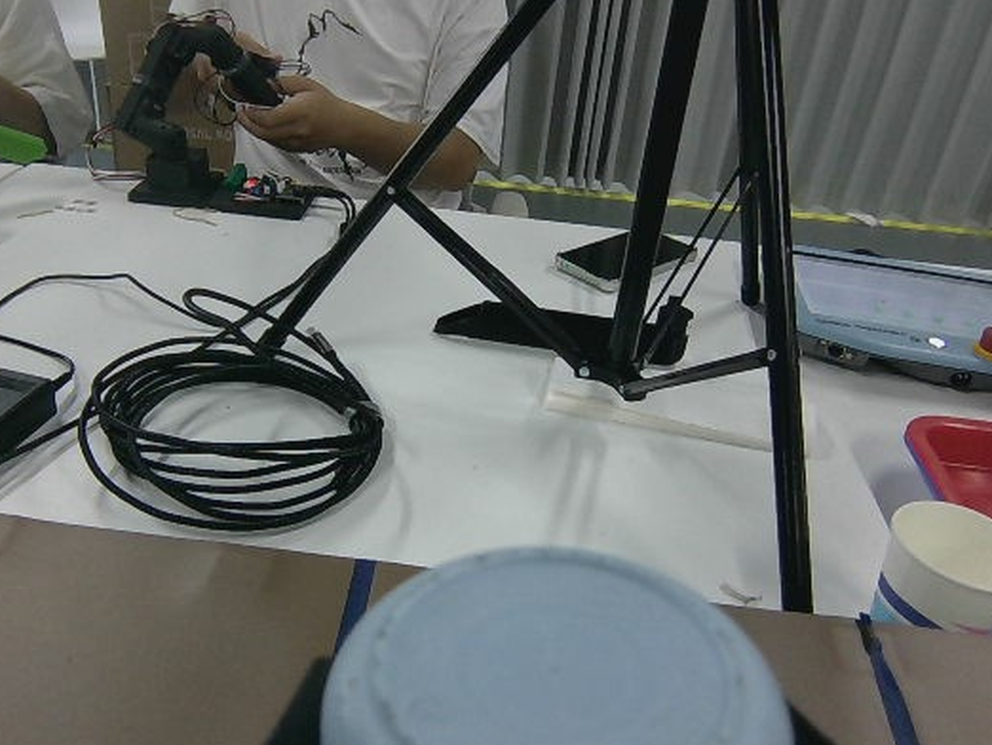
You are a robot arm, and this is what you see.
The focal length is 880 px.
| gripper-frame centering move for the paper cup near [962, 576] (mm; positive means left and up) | [-245, -78] |
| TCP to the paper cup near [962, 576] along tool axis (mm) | 288 |
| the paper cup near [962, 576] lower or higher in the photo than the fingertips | higher |
